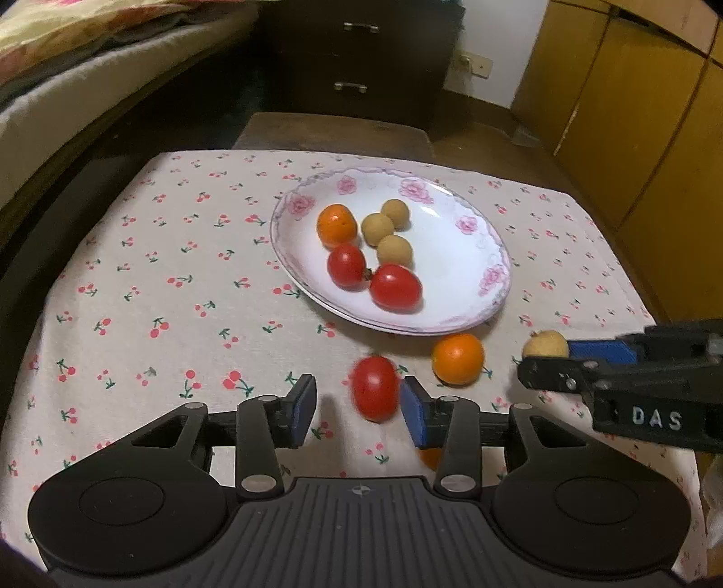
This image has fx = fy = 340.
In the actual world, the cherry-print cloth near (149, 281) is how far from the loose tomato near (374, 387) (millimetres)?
183 millimeters
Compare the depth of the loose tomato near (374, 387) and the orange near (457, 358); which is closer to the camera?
the loose tomato
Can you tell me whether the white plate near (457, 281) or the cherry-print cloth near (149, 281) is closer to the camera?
the cherry-print cloth
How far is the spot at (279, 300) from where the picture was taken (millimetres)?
231 millimeters
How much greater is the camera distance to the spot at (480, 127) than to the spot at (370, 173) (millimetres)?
966 millimeters
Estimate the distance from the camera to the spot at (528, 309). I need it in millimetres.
268 millimeters
